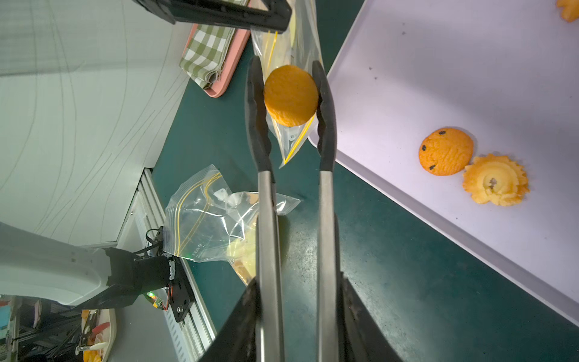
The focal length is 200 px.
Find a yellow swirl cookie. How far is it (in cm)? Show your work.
Pixel: (495, 177)
Edges: (494, 203), (498, 156)
Size in pixels = √((498 − 494)² + (203 − 156)²) = 47 px
Actual size ≈ 3.8 cm
Distance = focal length × actual size / size in pixels = 200 × 3.8 / 47 = 16.2 cm
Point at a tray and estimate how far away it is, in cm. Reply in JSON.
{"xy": [471, 65], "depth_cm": 19.3}
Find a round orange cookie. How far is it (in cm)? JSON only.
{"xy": [290, 89], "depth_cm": 11.1}
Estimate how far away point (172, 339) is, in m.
0.429
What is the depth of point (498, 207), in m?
0.172
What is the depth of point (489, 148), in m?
0.179
